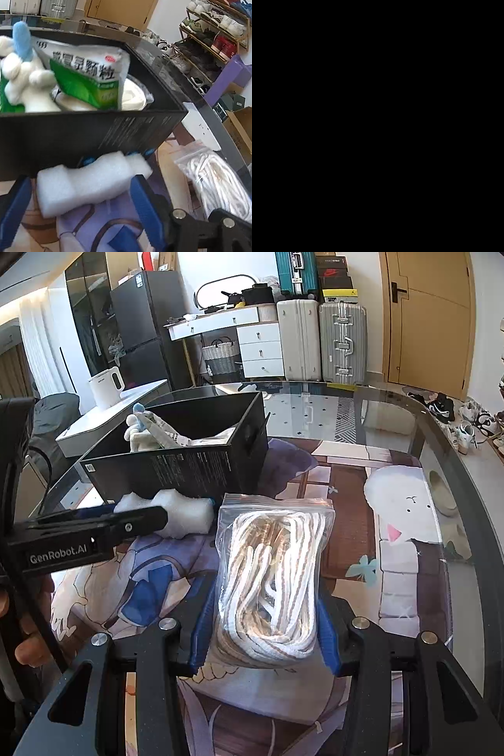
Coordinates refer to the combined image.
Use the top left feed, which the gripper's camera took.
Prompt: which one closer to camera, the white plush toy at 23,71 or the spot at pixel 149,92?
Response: The white plush toy at 23,71

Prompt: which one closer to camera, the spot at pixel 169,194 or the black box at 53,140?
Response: The black box at 53,140

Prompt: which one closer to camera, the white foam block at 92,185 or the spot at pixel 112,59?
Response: The spot at pixel 112,59

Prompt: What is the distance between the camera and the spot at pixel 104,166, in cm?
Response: 12.5 centimetres

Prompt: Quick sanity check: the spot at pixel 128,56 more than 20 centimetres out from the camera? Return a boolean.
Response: False

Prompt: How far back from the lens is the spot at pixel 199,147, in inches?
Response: 7.3 inches

